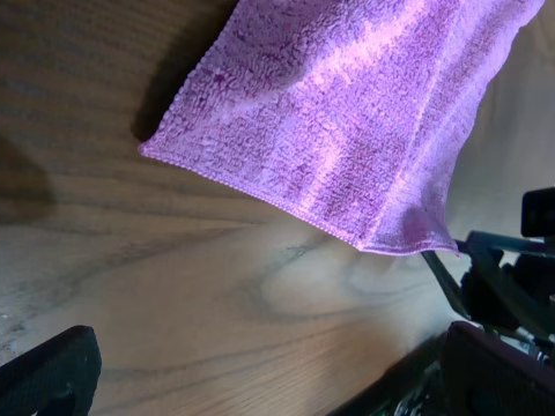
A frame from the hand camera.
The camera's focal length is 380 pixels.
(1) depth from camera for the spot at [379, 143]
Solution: 21.6cm.
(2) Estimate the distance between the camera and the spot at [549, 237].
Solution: The depth is 30.4cm.
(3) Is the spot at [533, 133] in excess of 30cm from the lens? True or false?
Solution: true
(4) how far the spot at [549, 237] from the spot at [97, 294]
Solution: Somewhere around 32.9cm.
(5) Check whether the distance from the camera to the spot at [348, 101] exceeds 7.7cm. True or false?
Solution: true
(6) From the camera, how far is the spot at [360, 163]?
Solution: I'd estimate 21.1cm.
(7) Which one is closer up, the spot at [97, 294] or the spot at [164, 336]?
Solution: Closer: the spot at [97, 294]
